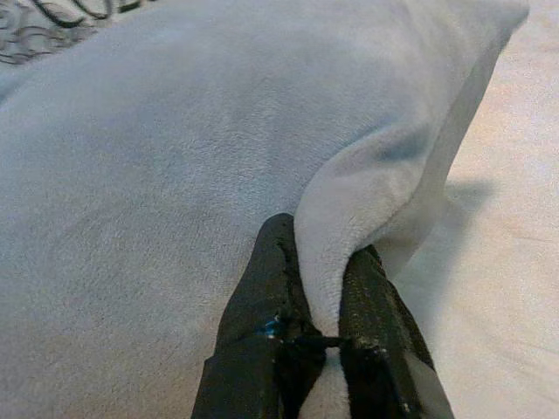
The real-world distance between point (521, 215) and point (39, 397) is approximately 37.5 cm.
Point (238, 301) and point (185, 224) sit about 4.4 cm from each other.
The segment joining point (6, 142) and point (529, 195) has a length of 40.6 cm.
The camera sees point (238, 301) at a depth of 6.7 cm.
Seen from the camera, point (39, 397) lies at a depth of 8.1 cm.
